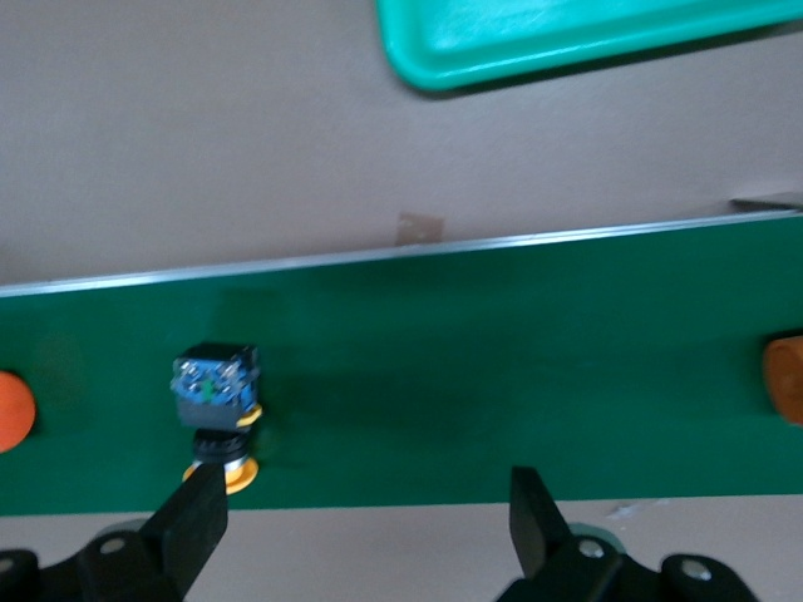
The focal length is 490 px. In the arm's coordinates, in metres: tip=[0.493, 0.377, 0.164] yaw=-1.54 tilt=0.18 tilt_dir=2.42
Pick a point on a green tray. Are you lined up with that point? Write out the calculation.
Green tray: pixel (444, 44)
Spot straight below the gripper: (404, 371)
Gap right in the image ≈ 0.017 m
Gap up in the image ≈ 0.175 m
Image right, in the arm's axes = (cos(yaw), sin(yaw)) = (cos(-1.54), sin(-1.54)) = (0.031, -1.000)
Image up, in the arm's axes = (-sin(yaw), cos(yaw)) = (1.000, 0.031)
Move = gap right × image right + gap up × image up = 0.017 × (0.031, -1.000) + 0.175 × (1.000, 0.031) = (0.176, -0.012) m
Target = tip + move = (0.493, 0.377) + (0.176, -0.012) = (0.669, 0.365) m
Length of the move = √(0.176² + (-0.012)²) = 0.176 m
Lined up (within 0.02 m)? 0.176 ≥ 0.02, so no
